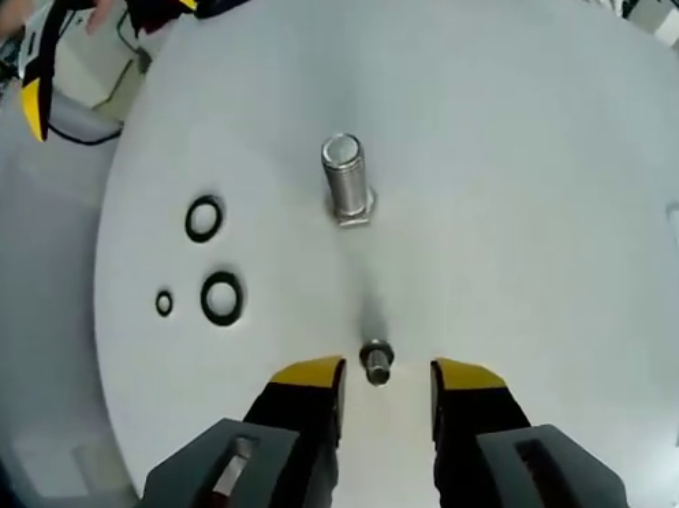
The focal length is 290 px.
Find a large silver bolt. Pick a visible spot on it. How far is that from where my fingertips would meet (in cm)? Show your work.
Where the fingertips would meet: at (385, 366), depth ≈ 12.5 cm
Large silver bolt: at (354, 198), depth ≈ 15.2 cm
Forward = object depth - fingertip depth = 15.2 - 12.5 = 2.7 cm
Right of the fingertips ≈ -1.6 cm
Down from the fingertips ≈ -8.0 cm
Straight-line distance = √(forward² + right² + down²) = √(2.7² + (-1.6)² + (-8.0)²) = 8.6 cm
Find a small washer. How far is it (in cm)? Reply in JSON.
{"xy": [208, 201], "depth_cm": 18.3}
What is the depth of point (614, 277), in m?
0.17
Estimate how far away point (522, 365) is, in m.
0.16
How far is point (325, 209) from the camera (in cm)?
18.3
